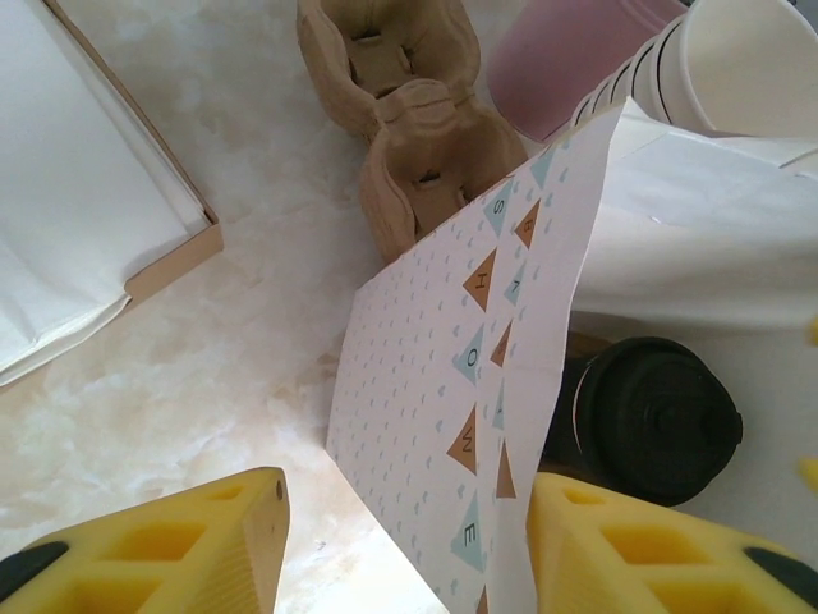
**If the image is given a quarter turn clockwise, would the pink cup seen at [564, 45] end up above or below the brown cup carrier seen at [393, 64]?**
below

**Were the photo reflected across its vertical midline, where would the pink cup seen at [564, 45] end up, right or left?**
left

